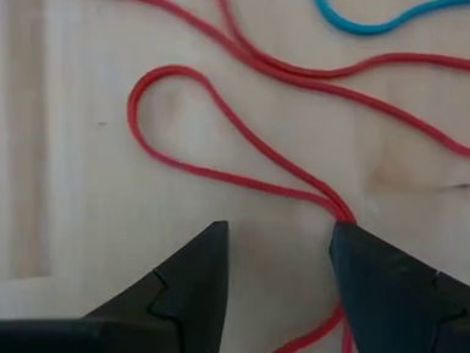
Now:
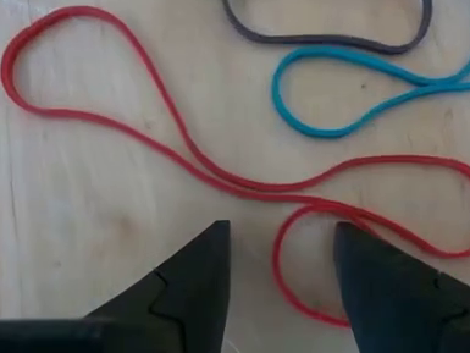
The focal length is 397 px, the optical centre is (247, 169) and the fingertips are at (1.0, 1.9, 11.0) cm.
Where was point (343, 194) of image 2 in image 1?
[372, 86]
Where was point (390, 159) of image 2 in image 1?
[420, 57]
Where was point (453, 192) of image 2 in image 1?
out of view
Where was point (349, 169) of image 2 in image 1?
[381, 63]
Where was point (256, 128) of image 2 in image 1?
[296, 20]
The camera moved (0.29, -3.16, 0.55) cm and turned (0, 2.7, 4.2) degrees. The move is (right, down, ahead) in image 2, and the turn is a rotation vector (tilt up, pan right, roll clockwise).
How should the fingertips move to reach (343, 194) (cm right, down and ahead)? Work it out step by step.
Match in image 1: (372, 86)
Lens distortion: small
With the camera's turn undone = (372, 86) rotated by (0, -2.7, -4.2) degrees = (345, 79)
Disparity in y = 79 - 194 = -115 px
Pixels from centre = 79 - 169 = -90 px
Depth = (focal length * move down - pixels from centre * move ahead) / disparity = (397 * (-3.16) - (-90) * 0.55) / (-115) = (-1254.52 - (-49.5)) / (-115) = -1205.02 / (-115) = 10.5 cm
Right of the camera = (x - centre x) * depth / focal length = (343 - 247) * 10.5 / 397 = 2.5 cm
Down from the camera = (y - centre y) * depth / focal length = (194 - 169) * 10.5 / 397 = 0.7 cm
Offset = (right, down, depth) - fingertips = (2.5, 0.7, 10.5) - (1.0, 1.9, 11.0) = (1.5, -1.2, -0.5) cm
Between the fingers? maybe
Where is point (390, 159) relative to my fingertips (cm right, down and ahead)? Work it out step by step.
Match in image 1: (420, 57)
Lens distortion: small
With the camera's turn undone = (420, 57) rotated by (0, -2.7, -4.2) degrees = (390, 48)
Disparity in y = 48 - 159 = -111 px
Pixels from centre = 48 - 169 = -121 px
Depth = (focal length * move down - pixels from centre * move ahead) / disparity = (397 * (-3.16) - (-121) * 0.55) / (-111) = (-1254.52 - (-66.55)) / (-111) = -1187.97 / (-111) = 10.7 cm
Right of the camera = (x - centre x) * depth / focal length = (390 - 247) * 10.7 / 397 = 3.9 cm
Down from the camera = (y - centre y) * depth / focal length = (159 - 169) * 10.7 / 397 = -0.3 cm
Offset = (right, down, depth) - fingertips = (3.9, -0.3, 10.7) - (1.0, 1.9, 11.0) = (2.9, -2.2, -0.3) cm
Between the fingers? no
